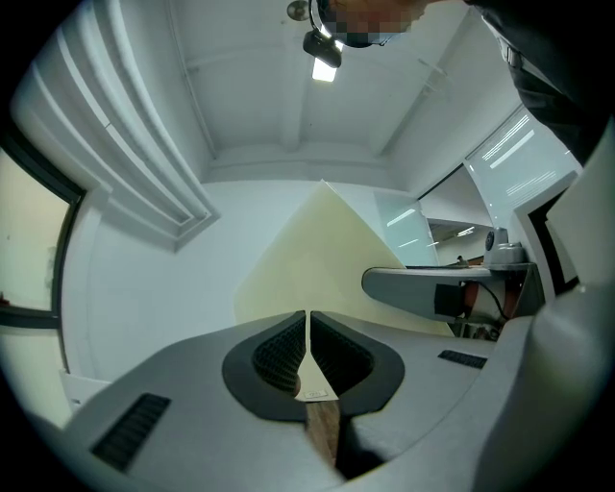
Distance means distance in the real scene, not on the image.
How far from point <197, 186> is point <271, 186>? 0.85 m
How far from point <231, 160> is point <209, 311>? 2.01 m
How far from point <332, 124> is point <382, 159>? 1.15 m
Depth reading at point <209, 311>? 1.17 m
How far is point <332, 124> from where the picture was taken? 1.83 m
How much distance separates the camera from point <382, 159>? 2.31 m
